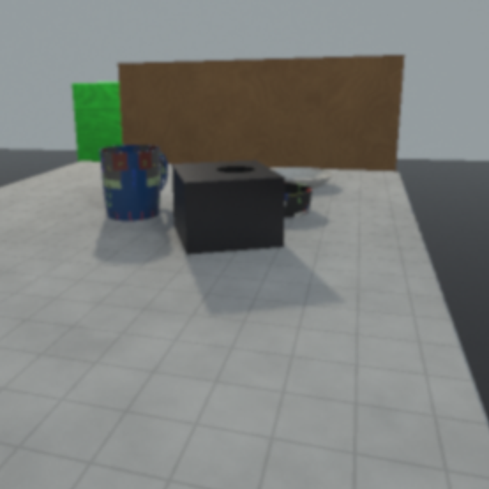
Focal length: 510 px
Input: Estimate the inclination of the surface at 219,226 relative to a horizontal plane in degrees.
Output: 90 deg
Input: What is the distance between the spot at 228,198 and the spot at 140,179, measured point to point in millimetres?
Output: 147mm
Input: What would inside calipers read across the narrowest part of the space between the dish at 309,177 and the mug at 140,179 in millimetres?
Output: 164mm
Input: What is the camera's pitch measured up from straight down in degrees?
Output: 71 deg
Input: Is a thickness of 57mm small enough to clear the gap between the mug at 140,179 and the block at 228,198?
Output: no
